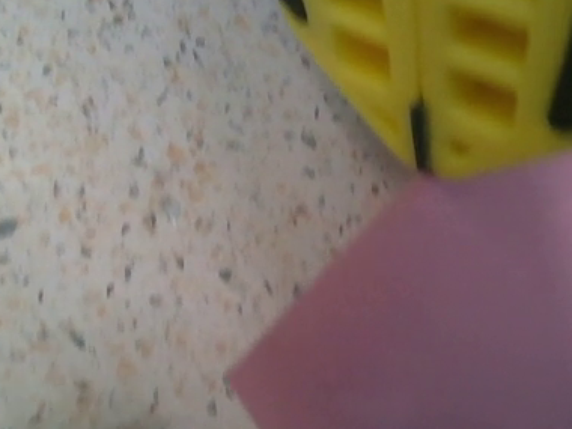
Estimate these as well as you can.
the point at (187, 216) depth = 13.6 centimetres
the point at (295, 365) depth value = 13.5 centimetres
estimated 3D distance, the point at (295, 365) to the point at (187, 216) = 4.3 centimetres
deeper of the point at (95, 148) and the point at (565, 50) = The point at (95, 148)
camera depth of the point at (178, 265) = 13.3 centimetres
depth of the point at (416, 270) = 14.8 centimetres
